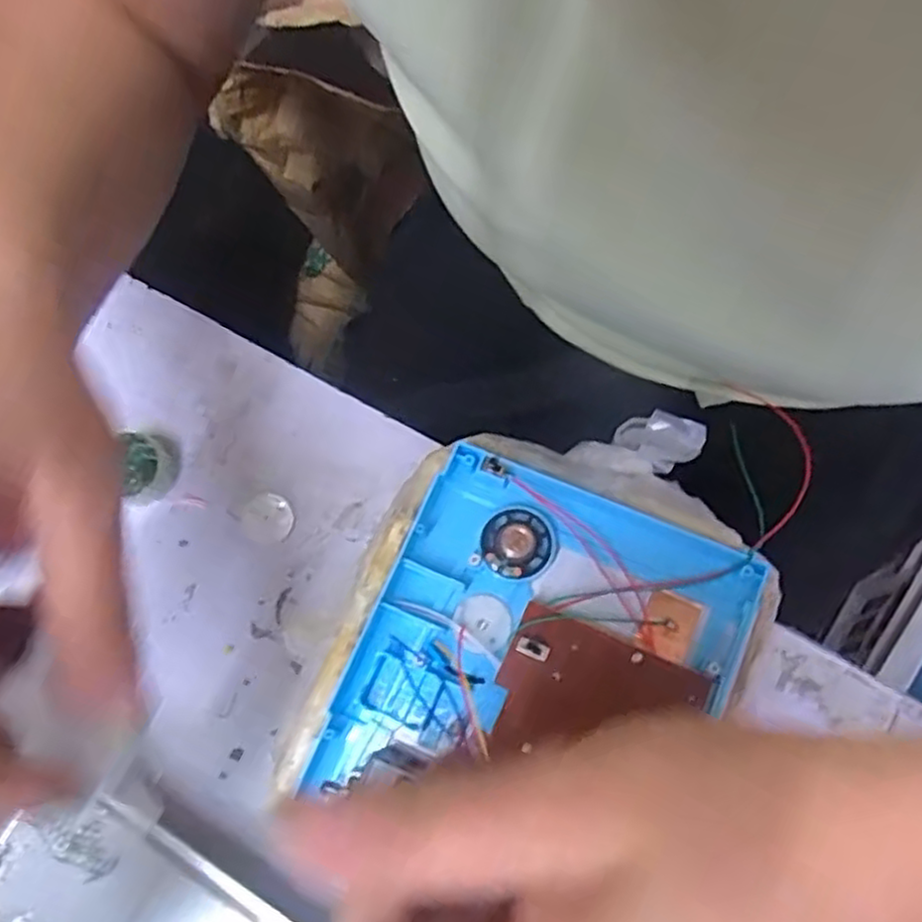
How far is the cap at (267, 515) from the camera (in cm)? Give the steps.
Opposite edges: (239, 518), (295, 518)
Real span ≈ 2.6 cm
Apparent span = 295 - 239 = 56 px
Focal length ≈ 710 px
Depth = focal length * real span / apparent span = 710 * 2.6 / 56 = 33.0 cm
